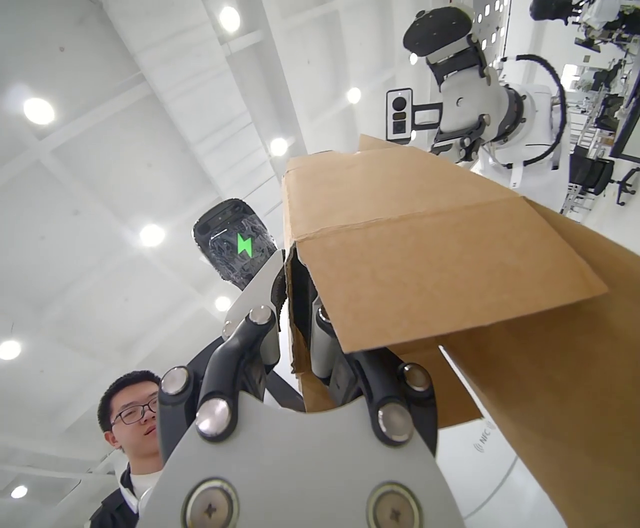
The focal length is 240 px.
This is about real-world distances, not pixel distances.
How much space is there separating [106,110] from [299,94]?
2804mm

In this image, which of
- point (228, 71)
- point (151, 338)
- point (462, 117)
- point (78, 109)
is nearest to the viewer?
point (462, 117)

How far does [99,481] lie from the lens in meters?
4.781

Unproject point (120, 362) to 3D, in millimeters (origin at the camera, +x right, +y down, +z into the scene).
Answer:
(-3231, 1799, 3978)

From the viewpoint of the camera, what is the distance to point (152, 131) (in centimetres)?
283.7

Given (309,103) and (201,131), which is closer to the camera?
(201,131)

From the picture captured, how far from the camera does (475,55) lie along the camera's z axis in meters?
0.194

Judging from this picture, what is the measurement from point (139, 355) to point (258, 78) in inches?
195.33

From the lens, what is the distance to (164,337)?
4.059 metres

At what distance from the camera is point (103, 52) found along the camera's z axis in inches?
90.06

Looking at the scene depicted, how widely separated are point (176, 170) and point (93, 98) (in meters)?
1.077

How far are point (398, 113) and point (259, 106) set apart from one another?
13.803 feet

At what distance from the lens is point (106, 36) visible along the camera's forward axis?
7.369 feet

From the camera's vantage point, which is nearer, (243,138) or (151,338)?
(243,138)

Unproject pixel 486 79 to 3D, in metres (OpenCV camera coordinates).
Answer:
(0.159, -0.160, 0.200)

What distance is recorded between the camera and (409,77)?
222.51 inches

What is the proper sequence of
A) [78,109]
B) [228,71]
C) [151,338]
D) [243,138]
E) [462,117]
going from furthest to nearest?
1. [151,338]
2. [243,138]
3. [228,71]
4. [78,109]
5. [462,117]

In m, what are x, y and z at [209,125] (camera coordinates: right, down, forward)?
(-1.314, -1.700, 3.053)

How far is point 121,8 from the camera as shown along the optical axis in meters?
2.091

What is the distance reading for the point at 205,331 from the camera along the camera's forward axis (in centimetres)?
444.6

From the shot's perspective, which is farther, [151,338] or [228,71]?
[151,338]

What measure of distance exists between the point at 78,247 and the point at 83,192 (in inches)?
32.24

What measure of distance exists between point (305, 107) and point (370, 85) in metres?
1.896
